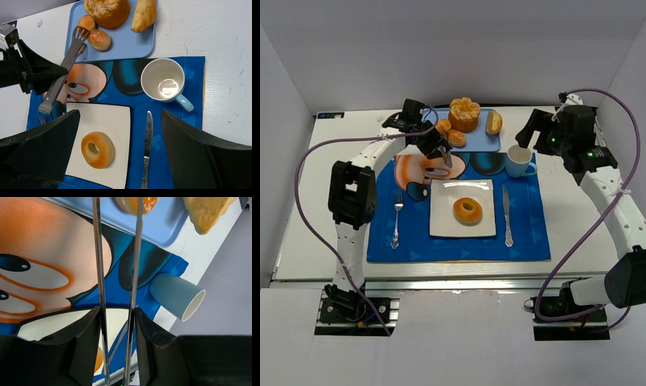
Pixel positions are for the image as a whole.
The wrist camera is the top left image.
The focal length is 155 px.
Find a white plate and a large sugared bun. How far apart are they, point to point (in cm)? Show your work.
White plate: pixel (114, 130), depth ≈ 41.0 cm
Large sugared bun: pixel (107, 9), depth ≈ 39.2 cm
Offset across the image ≈ 31.3 cm
Depth offset = 41.0 − 39.2 = 1.8 cm
Distance = √(offset across the image² + depth offset²) = √(31.3² + 1.8²) = 31.4 cm
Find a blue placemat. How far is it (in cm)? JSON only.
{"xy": [157, 126], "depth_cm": 37.7}
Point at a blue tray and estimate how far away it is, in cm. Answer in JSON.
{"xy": [130, 45], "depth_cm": 44.1}
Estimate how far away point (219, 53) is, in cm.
35.0
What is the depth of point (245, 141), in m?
0.309
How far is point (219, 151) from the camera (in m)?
0.057
